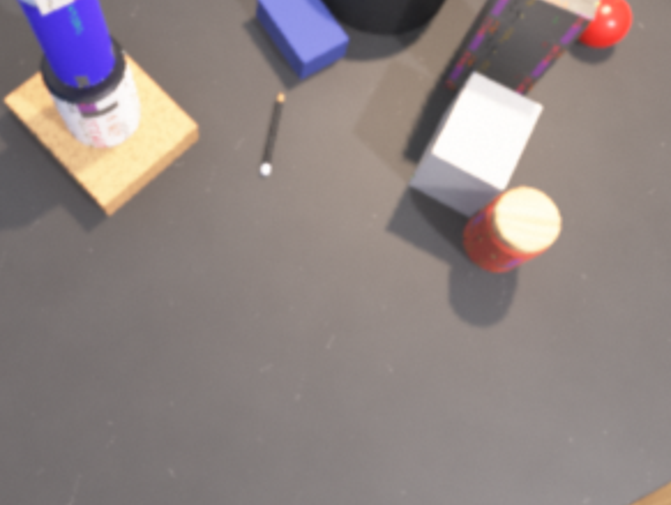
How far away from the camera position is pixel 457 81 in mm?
765

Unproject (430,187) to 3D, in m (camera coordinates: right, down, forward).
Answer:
(0.095, -0.069, 0.735)

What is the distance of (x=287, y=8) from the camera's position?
0.74m

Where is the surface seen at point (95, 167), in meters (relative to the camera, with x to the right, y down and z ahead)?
(-0.234, -0.084, 0.675)

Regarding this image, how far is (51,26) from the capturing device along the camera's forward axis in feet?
1.56

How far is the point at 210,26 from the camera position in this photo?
2.503 feet

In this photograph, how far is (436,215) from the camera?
751mm

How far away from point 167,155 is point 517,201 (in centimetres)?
33.6

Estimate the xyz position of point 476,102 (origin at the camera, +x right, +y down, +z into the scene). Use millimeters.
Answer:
(132, -144, 678)

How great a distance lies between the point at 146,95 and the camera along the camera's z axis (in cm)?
69.7

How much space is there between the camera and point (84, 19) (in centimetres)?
48.5

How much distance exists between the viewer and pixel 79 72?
1.793 ft

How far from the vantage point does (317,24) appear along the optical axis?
2.421 ft
